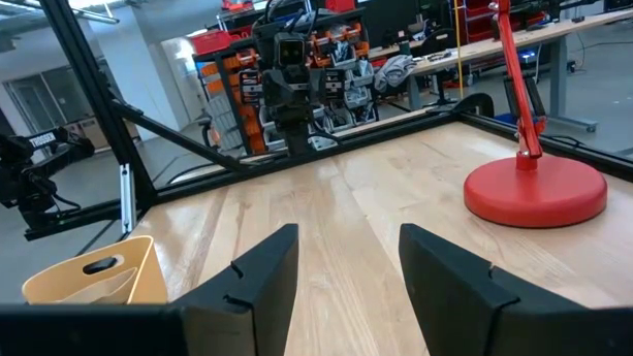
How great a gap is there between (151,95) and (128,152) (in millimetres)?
5121

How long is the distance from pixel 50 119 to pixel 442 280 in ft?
20.653

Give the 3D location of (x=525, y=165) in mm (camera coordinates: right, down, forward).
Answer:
(258, -15, 411)

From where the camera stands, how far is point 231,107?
8.341 ft

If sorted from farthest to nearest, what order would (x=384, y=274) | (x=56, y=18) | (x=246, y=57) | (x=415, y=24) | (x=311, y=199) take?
(x=415, y=24) → (x=246, y=57) → (x=56, y=18) → (x=311, y=199) → (x=384, y=274)

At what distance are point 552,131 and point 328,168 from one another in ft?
8.517

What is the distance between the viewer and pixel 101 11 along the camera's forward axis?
4.732 m

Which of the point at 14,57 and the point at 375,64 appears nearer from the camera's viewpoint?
the point at 375,64

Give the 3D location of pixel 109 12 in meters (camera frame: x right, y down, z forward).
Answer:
(-2.961, -2.370, 4.738)

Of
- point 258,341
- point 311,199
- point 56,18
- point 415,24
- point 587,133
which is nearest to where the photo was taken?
point 258,341

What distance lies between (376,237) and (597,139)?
263.1 centimetres

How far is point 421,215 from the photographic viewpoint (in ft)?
1.418

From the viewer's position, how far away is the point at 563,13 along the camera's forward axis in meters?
2.800

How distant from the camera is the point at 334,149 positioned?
2.428 feet

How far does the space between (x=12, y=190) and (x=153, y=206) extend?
0.266 m

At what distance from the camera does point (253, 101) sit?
22.32 inches

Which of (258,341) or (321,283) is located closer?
(258,341)

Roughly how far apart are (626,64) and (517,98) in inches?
186.64

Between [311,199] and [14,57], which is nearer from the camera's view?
[311,199]

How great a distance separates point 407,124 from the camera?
0.759m

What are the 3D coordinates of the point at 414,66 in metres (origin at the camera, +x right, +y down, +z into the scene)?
(0.648, -0.736, 2.199)

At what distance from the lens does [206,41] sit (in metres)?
2.399

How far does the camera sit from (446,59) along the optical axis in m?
2.259
